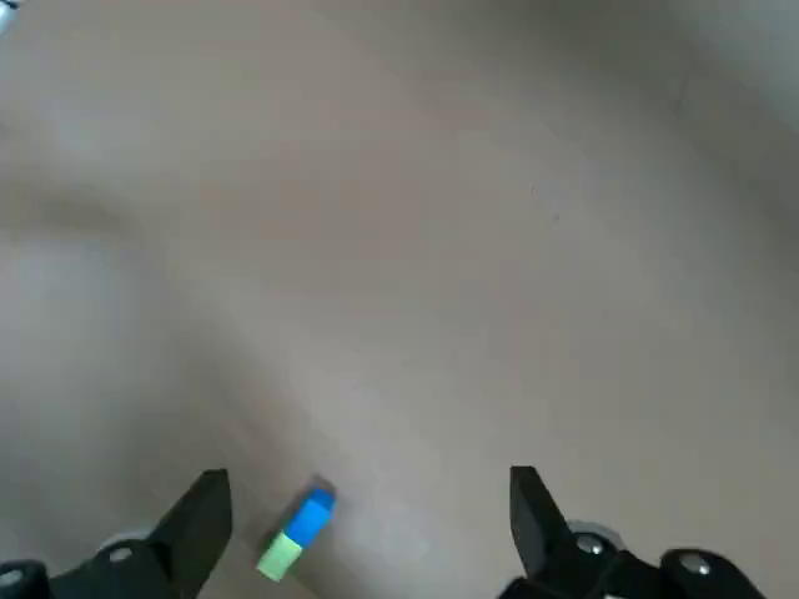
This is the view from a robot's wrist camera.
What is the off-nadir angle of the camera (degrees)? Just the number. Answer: 8
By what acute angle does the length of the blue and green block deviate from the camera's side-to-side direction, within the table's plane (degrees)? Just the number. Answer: 53
